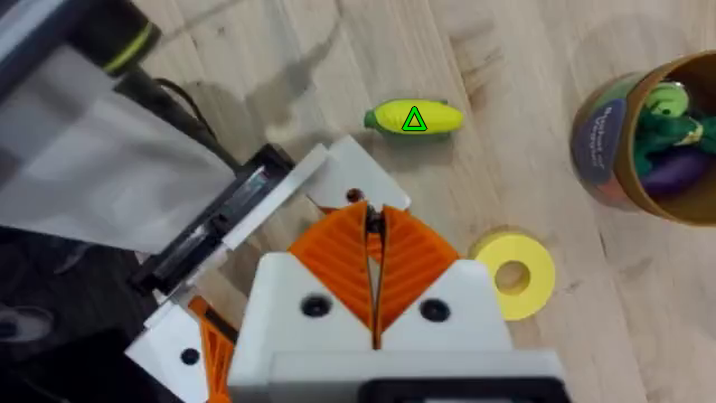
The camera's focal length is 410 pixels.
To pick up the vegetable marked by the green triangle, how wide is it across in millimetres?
~33 millimetres

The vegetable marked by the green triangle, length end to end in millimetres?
~92 millimetres

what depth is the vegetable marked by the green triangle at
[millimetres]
~366 millimetres

